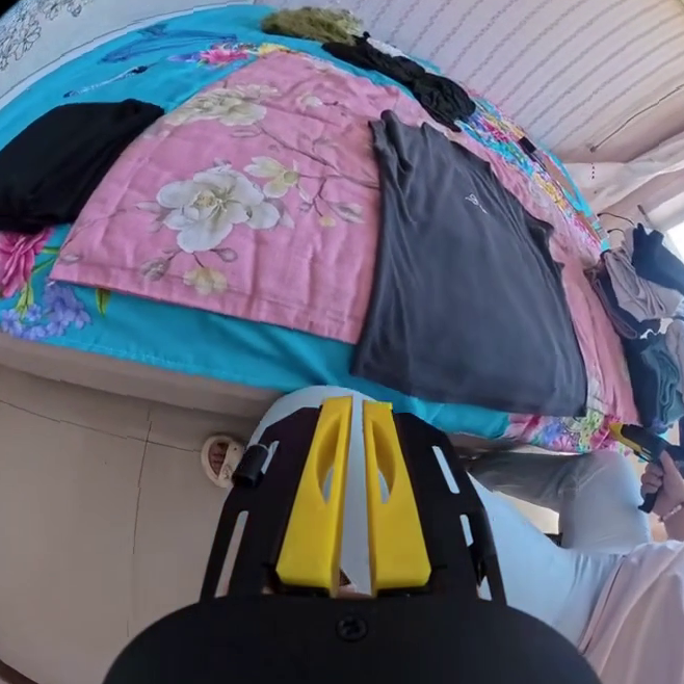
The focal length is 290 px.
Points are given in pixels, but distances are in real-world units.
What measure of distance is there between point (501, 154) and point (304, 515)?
4.092ft

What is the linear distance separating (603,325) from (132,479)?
1327 mm

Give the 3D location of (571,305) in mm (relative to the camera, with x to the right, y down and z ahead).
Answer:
(520, -108, 548)

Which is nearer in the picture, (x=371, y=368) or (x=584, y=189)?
(x=371, y=368)

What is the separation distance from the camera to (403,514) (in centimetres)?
6.6

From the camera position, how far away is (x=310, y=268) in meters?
0.307

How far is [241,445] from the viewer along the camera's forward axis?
652mm

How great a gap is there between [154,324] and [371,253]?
0.253 meters

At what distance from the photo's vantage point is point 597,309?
2.128 feet

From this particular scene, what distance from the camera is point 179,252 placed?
0.857 feet

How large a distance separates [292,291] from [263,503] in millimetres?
247

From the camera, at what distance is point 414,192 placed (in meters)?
0.425

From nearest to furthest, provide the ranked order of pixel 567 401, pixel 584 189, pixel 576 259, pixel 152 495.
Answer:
1. pixel 567 401
2. pixel 152 495
3. pixel 576 259
4. pixel 584 189

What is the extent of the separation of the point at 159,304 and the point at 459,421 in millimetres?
408

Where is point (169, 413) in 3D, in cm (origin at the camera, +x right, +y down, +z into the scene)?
(-45.6, 16.9, 68.1)

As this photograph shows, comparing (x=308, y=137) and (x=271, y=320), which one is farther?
(x=308, y=137)

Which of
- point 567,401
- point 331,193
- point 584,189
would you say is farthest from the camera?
point 584,189

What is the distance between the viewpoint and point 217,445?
0.641 meters

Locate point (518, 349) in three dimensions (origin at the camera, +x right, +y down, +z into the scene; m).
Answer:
(0.264, 0.003, 0.393)

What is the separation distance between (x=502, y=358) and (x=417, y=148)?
0.450m

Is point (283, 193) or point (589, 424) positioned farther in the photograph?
point (589, 424)

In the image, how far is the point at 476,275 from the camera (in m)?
0.408

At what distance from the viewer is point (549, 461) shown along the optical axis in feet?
1.827
